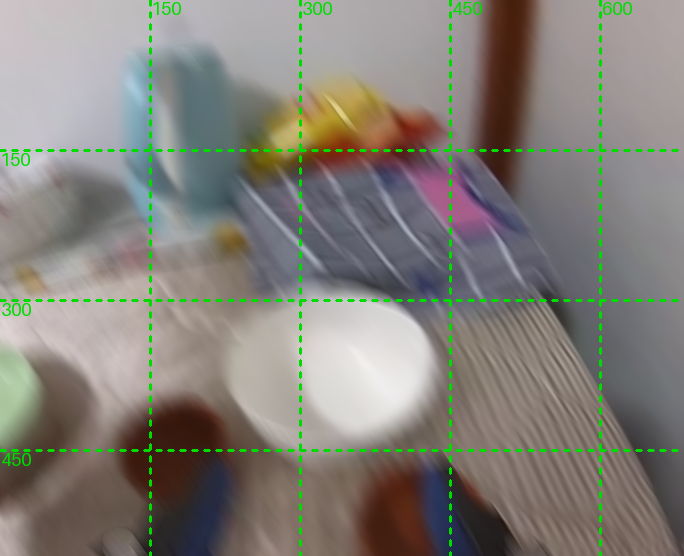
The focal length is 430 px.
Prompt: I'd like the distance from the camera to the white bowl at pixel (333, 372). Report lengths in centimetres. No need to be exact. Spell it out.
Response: Twenty-eight centimetres

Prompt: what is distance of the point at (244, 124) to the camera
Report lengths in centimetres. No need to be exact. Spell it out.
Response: Fifty-six centimetres

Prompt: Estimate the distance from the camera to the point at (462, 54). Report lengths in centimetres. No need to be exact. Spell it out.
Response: Fifty-five centimetres

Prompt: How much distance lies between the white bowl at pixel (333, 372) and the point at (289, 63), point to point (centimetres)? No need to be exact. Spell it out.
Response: Forty-four centimetres

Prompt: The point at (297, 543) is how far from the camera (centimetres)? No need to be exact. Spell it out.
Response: Twenty-one centimetres

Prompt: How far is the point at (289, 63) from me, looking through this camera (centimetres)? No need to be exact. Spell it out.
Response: Fifty-two centimetres

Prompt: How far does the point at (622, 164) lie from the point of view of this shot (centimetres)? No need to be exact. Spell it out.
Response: Thirty-eight centimetres

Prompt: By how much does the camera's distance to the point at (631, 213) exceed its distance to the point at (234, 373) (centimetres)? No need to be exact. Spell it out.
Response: Fourteen centimetres

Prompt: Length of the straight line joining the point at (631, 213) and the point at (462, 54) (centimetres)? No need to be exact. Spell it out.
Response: Thirty-three centimetres

